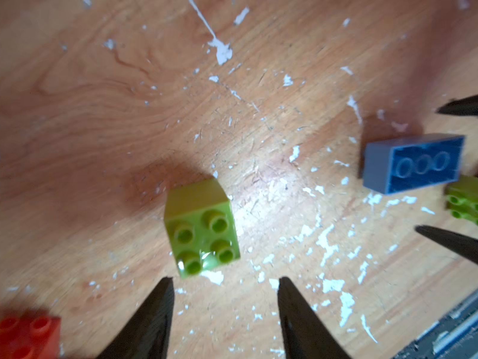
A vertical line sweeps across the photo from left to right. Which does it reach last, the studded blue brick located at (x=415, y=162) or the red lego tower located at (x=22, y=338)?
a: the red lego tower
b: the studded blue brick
b: the studded blue brick
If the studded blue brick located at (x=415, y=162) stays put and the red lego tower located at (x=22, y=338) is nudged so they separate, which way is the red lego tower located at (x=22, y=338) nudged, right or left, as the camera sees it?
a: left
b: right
a: left
